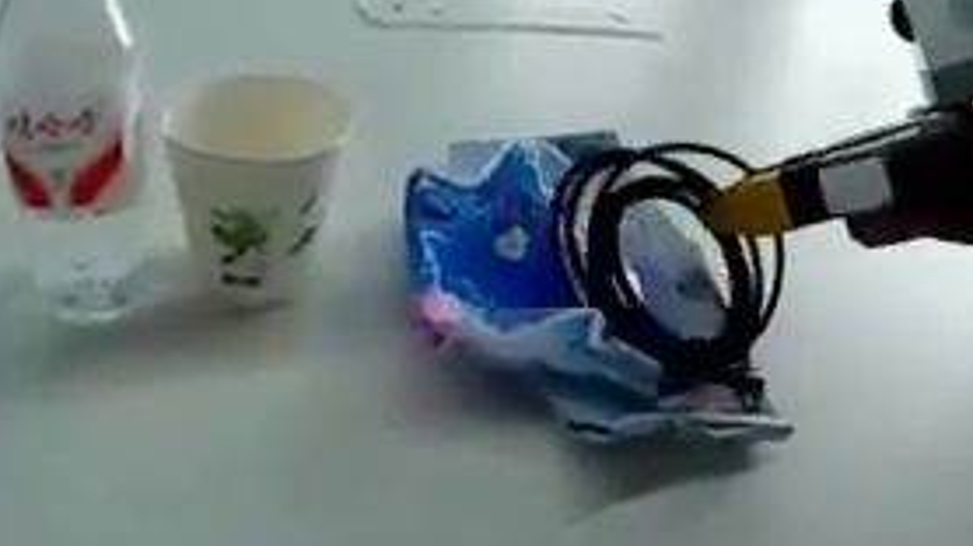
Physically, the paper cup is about 92 mm in length.
